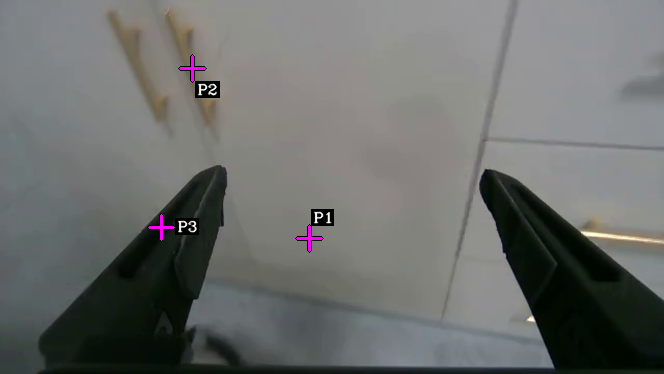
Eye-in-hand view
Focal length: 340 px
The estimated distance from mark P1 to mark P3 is 0.547m.
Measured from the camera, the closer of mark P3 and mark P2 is mark P3.
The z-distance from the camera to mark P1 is 0.636m.
